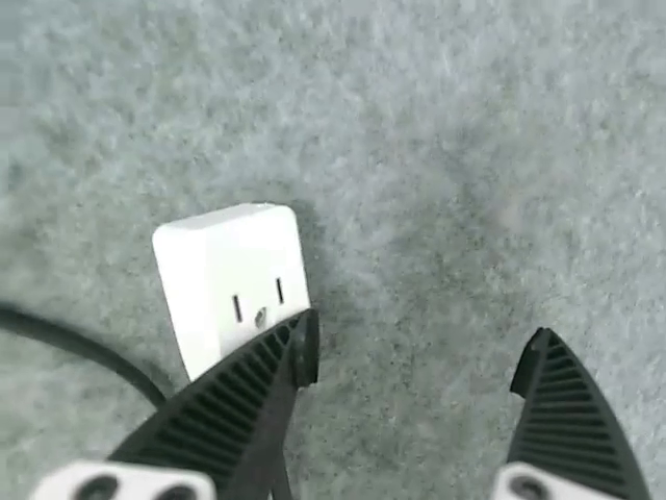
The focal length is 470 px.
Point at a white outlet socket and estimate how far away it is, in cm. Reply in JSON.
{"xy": [231, 279], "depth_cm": 10.7}
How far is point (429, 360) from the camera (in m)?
0.149
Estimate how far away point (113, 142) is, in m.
0.110
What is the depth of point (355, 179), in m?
0.131
